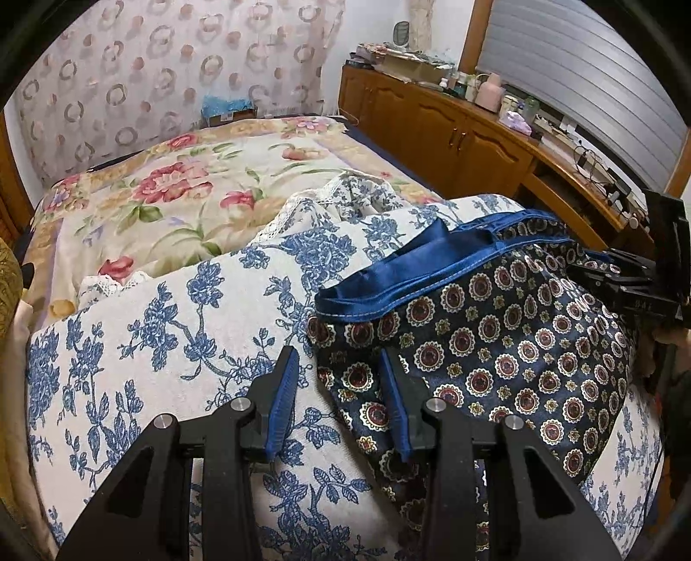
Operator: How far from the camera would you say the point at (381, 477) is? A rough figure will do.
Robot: 88 millimetres
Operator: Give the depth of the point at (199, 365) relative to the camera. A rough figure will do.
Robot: 117 millimetres
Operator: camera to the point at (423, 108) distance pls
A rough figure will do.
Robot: 1133 millimetres
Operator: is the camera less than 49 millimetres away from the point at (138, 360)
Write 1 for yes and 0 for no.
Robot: 0
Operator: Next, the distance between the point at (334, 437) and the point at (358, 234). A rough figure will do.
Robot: 134 millimetres
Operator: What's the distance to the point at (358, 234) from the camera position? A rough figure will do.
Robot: 187 millimetres
